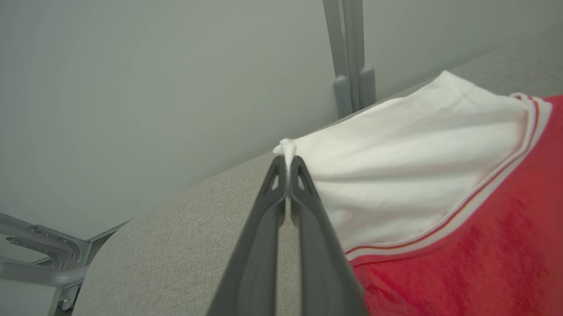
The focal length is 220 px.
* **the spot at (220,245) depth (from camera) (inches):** 8.7
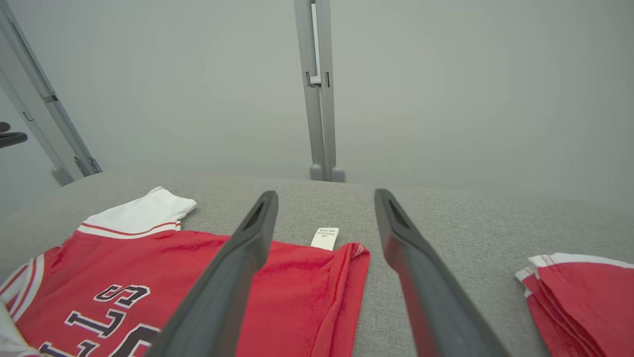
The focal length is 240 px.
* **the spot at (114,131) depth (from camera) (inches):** 35.4
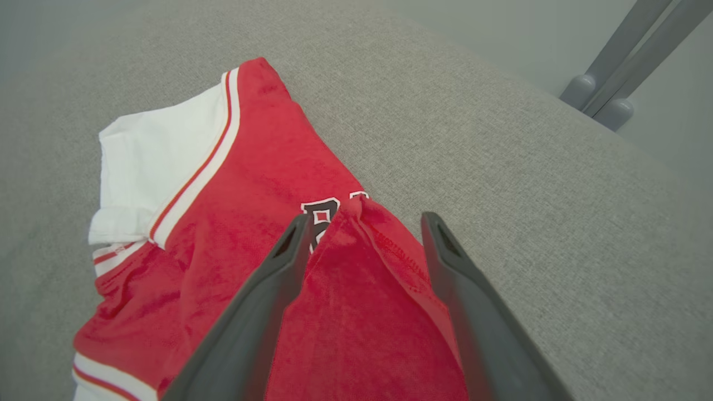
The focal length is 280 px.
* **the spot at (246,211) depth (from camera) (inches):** 6.8
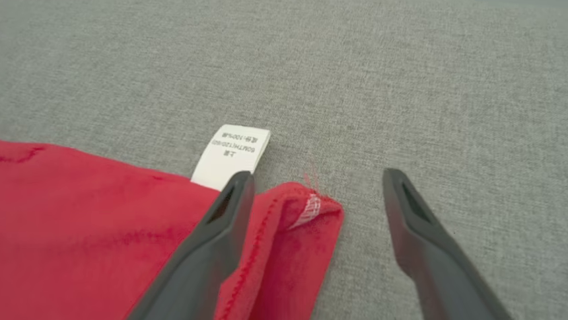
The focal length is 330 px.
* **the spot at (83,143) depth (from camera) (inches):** 7.1
